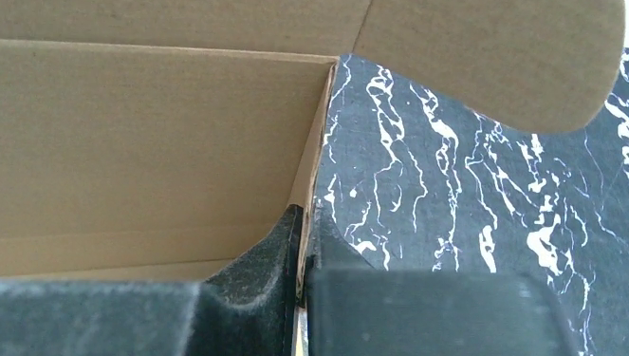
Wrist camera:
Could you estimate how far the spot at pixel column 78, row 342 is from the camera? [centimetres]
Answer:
3.1
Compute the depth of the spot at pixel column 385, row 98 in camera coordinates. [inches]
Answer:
16.2
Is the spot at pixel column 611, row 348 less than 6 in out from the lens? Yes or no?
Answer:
no
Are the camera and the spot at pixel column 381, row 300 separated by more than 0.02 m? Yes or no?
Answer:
yes
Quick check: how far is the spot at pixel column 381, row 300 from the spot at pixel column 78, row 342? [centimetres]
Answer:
2.3
